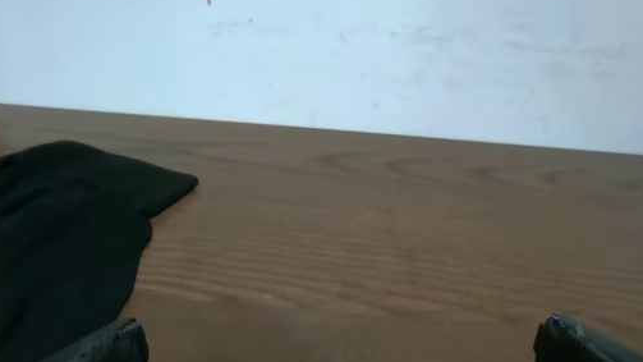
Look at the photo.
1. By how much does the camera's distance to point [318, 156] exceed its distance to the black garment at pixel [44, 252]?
approx. 194 millimetres
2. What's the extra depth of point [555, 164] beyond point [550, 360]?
approx. 472 millimetres
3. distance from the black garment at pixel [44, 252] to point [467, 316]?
approx. 349 millimetres
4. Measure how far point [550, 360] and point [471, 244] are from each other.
approx. 328 millimetres
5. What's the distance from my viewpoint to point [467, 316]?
approx. 319 millimetres
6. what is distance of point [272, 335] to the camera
approx. 298 millimetres
